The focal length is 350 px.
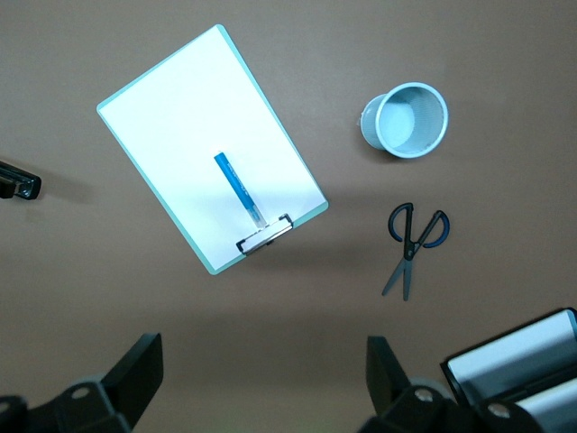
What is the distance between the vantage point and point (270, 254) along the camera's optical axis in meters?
0.56

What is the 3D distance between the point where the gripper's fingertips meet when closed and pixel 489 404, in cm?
9.4

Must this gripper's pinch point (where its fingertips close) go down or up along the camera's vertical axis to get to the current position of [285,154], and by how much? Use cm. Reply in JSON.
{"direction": "up", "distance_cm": 15.5}

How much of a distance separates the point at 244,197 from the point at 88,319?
0.34 meters

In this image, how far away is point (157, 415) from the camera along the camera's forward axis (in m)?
0.62

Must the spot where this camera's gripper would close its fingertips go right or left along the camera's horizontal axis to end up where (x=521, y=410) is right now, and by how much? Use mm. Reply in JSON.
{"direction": "right", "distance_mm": 75}

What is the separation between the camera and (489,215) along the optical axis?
552mm

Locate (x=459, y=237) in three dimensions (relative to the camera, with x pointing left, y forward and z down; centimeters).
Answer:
(-27.1, 55.9, 3.2)

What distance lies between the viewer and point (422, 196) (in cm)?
54.5

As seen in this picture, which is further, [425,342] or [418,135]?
[425,342]

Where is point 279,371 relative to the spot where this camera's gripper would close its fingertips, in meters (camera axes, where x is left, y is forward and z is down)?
(0.010, 0.443, 0.207)

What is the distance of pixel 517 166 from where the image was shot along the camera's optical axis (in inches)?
21.10

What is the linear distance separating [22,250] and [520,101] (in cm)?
80.6

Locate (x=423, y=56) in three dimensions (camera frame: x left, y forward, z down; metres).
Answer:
(-0.192, 0.501, -0.234)

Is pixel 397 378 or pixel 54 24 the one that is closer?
pixel 397 378

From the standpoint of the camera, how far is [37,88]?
19.82 inches

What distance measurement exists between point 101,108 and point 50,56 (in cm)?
9.7

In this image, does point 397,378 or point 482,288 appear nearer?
point 397,378

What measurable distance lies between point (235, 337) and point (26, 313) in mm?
351

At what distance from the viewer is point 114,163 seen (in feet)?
1.73

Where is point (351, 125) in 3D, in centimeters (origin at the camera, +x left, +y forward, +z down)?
(-9.0, 52.1, -13.8)

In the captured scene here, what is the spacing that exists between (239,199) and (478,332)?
46.3 cm

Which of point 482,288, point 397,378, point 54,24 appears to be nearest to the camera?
point 397,378

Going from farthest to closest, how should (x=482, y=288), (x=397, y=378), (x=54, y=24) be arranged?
(x=482, y=288), (x=54, y=24), (x=397, y=378)

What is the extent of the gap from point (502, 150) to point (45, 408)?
23.83 inches

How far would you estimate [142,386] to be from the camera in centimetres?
13.0

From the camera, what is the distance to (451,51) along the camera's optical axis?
500mm
